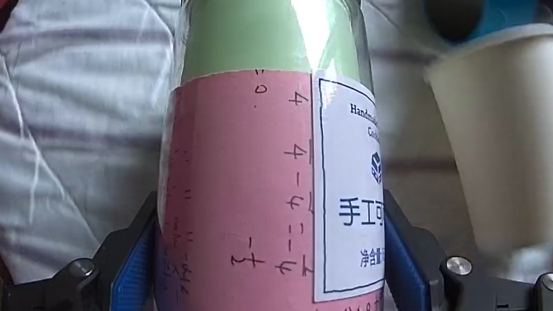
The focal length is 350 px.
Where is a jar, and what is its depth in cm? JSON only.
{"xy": [273, 243], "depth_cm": 7.0}
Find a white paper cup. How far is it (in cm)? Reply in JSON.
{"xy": [498, 88], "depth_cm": 11.7}
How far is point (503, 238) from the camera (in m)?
0.115
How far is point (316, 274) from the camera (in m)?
0.069
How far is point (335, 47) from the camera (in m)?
0.094
